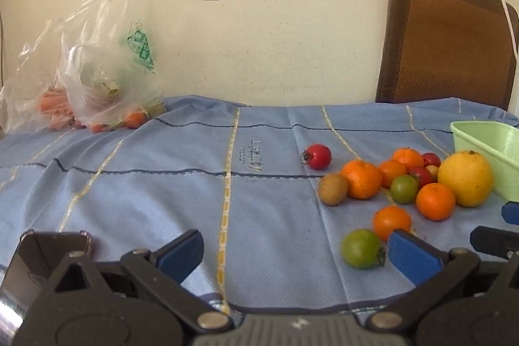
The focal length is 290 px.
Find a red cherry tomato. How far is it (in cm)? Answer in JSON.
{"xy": [317, 155], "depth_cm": 31.8}
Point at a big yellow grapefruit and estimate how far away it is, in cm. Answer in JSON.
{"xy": [466, 171], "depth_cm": 25.8}
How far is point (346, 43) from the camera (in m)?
0.509
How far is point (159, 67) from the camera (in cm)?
47.7
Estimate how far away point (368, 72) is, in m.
0.540
